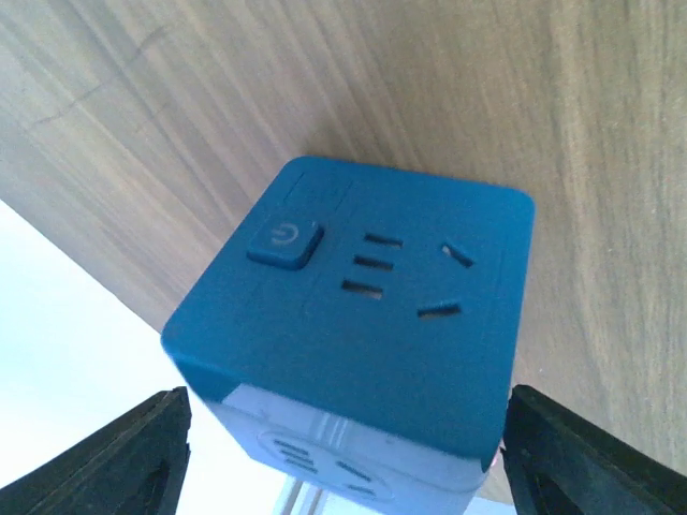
**Depth difference? the surface at (x=49, y=20) vs. the surface at (x=393, y=385).**
0.044 metres

**Depth difference? the surface at (x=536, y=341) vs. the surface at (x=578, y=205).**
0.040 metres

**Depth difference? the surface at (x=82, y=81) vs. the surface at (x=491, y=264).**
0.041 metres

**What's the distance between the surface at (x=393, y=385) and the surface at (x=49, y=20)?**
0.122 metres

**Could you estimate how far the surface at (x=218, y=452) is from the camera?**
0.326 metres

